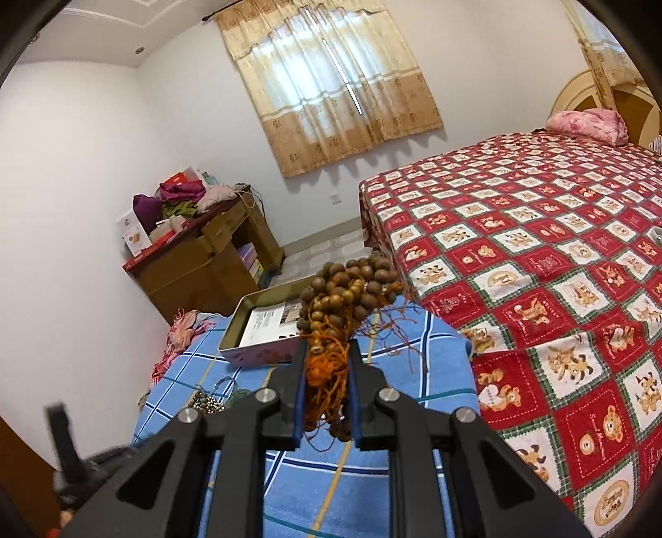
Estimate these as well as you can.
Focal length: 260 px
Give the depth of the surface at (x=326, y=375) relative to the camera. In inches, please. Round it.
4 inches.

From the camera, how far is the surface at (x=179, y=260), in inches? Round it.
48 inches.

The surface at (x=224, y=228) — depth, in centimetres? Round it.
140 centimetres.

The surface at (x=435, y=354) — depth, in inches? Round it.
10 inches.

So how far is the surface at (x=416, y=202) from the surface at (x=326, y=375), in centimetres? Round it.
75 centimetres.

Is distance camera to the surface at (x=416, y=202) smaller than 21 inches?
No.

